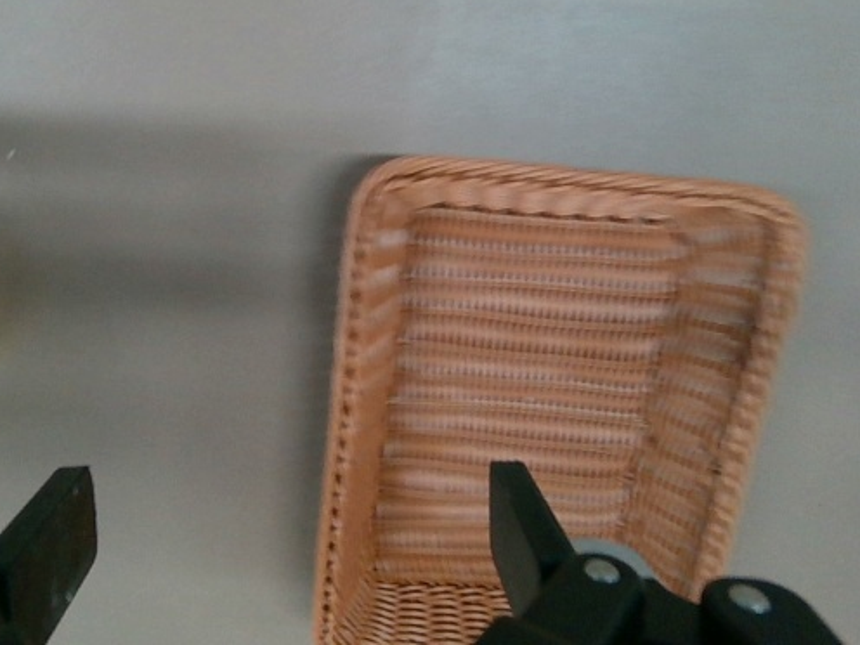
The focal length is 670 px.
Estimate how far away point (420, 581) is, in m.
0.473
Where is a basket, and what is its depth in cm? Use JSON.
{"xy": [581, 325], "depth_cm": 43.0}
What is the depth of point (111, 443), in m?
0.466
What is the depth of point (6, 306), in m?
0.448
